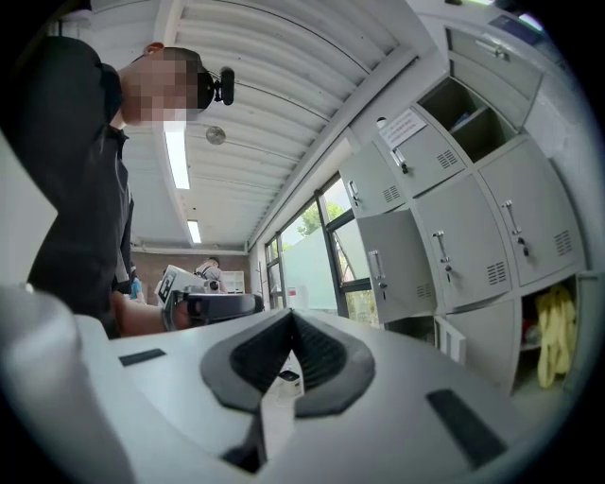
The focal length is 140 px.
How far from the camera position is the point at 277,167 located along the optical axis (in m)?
2.130

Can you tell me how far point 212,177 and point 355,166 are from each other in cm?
218.5

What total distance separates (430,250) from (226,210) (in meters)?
3.284

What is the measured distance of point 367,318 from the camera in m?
1.507

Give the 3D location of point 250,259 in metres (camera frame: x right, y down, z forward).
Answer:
(-1.636, 0.689, 4.737)

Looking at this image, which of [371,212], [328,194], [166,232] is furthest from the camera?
[166,232]

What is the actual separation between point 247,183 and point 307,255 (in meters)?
1.663

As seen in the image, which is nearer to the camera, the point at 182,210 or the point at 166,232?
the point at 182,210

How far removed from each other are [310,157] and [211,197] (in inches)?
76.17

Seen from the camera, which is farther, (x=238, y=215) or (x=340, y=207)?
(x=238, y=215)

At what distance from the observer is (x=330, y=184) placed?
6.952 ft

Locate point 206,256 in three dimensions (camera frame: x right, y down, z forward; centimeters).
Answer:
(-293.7, 55.7, 414.6)

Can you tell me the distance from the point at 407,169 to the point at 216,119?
74.78 inches

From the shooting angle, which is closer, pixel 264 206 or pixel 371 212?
pixel 371 212

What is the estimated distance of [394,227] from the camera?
52.3 cm

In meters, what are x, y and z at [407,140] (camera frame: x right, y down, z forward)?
(0.515, -0.464, 0.491)

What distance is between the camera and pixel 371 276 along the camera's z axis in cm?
49.0

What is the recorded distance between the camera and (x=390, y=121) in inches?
21.62

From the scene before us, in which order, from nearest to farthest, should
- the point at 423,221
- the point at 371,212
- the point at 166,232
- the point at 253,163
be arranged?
the point at 423,221 < the point at 371,212 < the point at 253,163 < the point at 166,232

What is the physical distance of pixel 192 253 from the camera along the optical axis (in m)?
3.933

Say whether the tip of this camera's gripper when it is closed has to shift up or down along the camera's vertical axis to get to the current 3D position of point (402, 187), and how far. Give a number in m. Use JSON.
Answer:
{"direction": "up", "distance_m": 0.289}

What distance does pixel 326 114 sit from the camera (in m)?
1.405

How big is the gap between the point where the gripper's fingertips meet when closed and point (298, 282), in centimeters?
279.7

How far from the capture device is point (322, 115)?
1406 mm

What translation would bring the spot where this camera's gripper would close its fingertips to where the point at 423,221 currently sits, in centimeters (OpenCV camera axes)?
(49.2, -12.1, 33.8)

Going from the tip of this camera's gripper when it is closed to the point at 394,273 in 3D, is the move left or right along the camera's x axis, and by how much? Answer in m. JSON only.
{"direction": "right", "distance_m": 0.373}

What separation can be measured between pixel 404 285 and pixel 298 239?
8.152 feet
